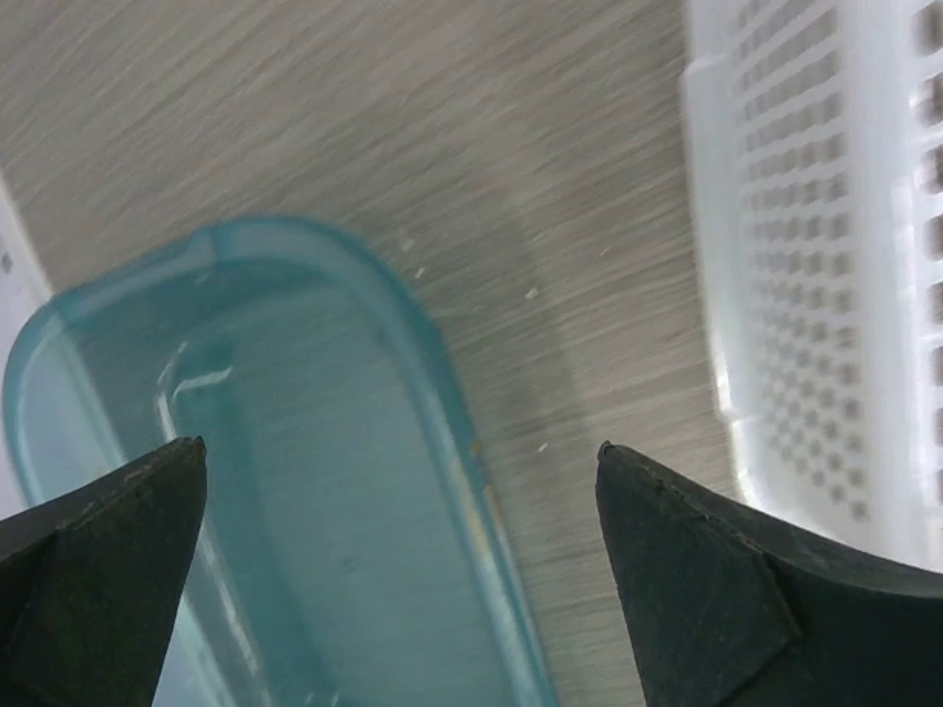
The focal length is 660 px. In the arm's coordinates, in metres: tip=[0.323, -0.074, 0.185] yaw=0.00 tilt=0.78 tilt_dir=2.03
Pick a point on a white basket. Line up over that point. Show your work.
White basket: pixel (873, 106)
Where the gripper would land: (552, 346)
Offset right in the image ≈ 0.095 m
Offset up in the image ≈ 0.079 m
Image right, in the arm's axes = (cos(yaw), sin(yaw)) = (cos(0.00), sin(0.00)) = (1.000, 0.000)
Image up, in the arm's axes = (-sin(yaw), cos(yaw)) = (0.000, 1.000)
Move = offset right × image right + offset up × image up = 0.095 × (1.000, 0.000) + 0.079 × (0.000, 1.000) = (0.095, 0.079) m
Goal = tip + move = (0.323, -0.074) + (0.095, 0.079) = (0.418, 0.005) m
Length of the move = √(0.095² + 0.079²) = 0.124 m
Lined up before the move (within 0.02 m)? 0.124 ≥ 0.02, so no
